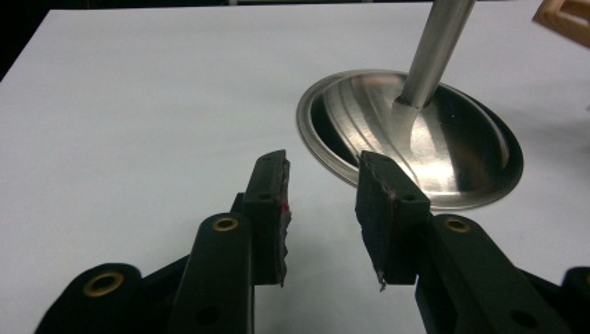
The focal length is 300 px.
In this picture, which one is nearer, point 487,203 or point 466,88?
point 487,203

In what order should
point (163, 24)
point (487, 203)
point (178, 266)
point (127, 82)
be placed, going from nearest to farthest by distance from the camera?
point (178, 266)
point (487, 203)
point (127, 82)
point (163, 24)

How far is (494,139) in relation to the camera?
0.626ft

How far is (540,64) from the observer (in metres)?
0.291

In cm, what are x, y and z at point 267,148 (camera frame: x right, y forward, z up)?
(-1.5, 17.8, 1.1)

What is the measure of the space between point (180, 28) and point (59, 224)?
0.227 m

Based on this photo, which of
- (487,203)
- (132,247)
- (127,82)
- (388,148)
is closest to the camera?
(132,247)

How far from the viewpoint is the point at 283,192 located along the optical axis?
0.279ft

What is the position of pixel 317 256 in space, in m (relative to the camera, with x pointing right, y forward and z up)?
(0.011, 0.130, -0.039)

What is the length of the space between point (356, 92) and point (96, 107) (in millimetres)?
176

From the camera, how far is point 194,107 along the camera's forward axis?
20.2 centimetres

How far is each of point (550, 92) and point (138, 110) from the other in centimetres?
32.4

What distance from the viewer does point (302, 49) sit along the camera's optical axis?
0.912ft

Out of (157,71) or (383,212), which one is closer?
(383,212)

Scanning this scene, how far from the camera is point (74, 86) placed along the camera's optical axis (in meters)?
0.209

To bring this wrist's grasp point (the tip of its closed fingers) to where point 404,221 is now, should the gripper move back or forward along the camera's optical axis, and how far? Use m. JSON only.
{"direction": "back", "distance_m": 0.039}

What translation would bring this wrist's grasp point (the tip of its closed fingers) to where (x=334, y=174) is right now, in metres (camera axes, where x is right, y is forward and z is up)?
(0.012, 0.053, 0.002)

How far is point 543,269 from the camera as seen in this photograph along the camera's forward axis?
132 millimetres

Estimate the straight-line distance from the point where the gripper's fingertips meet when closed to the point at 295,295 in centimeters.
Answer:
4.5

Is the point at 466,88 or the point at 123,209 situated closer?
the point at 123,209

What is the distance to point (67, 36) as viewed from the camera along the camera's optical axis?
26.3cm

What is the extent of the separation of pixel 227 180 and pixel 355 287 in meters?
0.081

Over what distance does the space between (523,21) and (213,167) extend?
445 mm

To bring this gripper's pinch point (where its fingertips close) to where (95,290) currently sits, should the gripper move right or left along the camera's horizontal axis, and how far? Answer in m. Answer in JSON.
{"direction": "left", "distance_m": 0.046}

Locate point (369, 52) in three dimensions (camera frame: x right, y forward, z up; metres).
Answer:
(0.072, 0.283, 0.108)

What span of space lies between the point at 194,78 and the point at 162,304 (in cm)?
19.8

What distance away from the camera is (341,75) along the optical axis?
0.783 ft
